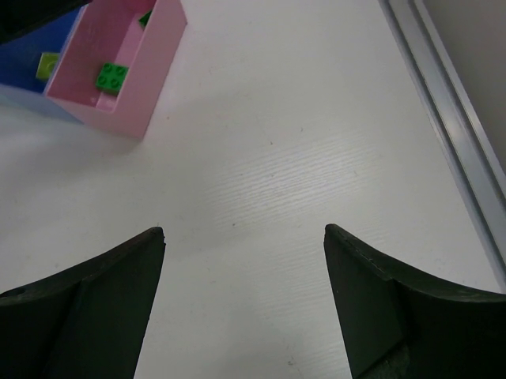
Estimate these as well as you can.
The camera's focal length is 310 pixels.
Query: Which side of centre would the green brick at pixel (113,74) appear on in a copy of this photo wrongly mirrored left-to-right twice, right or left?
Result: left
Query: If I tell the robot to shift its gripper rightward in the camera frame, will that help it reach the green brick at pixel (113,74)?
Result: no
